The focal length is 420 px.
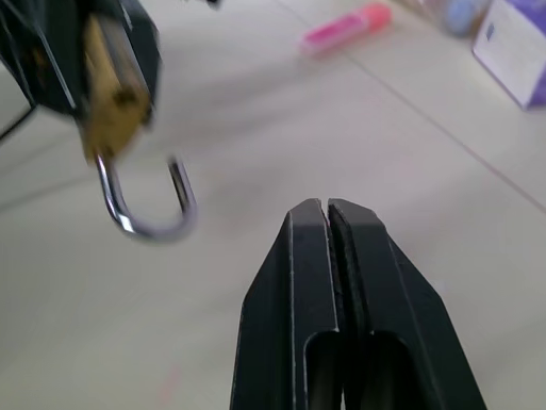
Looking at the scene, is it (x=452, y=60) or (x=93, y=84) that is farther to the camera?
(x=452, y=60)

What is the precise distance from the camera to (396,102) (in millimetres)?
347

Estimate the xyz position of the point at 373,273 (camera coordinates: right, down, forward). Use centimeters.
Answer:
(1.6, 1.1, 6.7)

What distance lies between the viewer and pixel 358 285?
0.066 meters

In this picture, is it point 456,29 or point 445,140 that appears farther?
point 456,29

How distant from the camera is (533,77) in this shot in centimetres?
32.4

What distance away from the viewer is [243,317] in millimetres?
65

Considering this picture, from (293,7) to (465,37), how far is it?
0.620 feet

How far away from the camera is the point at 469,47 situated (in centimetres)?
40.3

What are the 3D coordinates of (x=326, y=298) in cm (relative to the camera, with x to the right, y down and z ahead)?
(0.8, 1.4, 6.4)

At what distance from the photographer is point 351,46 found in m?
0.408

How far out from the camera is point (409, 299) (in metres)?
0.065

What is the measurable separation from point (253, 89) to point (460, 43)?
218 millimetres

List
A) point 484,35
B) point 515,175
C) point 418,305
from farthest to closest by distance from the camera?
point 484,35, point 515,175, point 418,305

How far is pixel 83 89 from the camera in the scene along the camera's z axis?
10.1 centimetres

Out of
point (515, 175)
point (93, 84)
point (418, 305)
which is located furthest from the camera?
point (515, 175)

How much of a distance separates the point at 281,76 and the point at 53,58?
0.950ft

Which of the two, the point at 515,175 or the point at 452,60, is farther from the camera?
the point at 452,60

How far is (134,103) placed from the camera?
9.8 cm

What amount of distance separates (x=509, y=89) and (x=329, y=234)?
34.9 centimetres

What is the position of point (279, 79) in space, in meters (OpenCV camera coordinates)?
(0.006, -0.111, 0.371)

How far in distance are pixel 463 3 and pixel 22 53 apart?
40.9 cm

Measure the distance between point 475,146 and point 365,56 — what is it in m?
0.145
